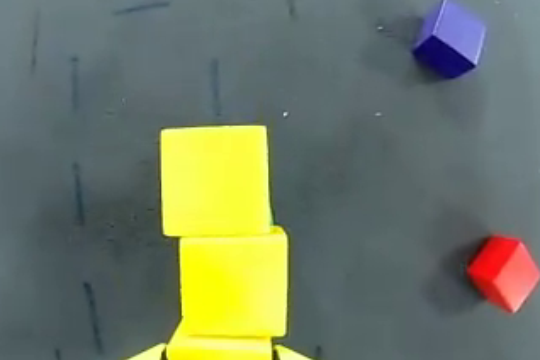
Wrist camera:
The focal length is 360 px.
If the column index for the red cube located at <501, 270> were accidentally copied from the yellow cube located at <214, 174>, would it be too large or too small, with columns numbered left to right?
Too small
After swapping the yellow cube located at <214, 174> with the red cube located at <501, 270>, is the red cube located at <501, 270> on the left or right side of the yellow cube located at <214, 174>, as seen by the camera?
Left
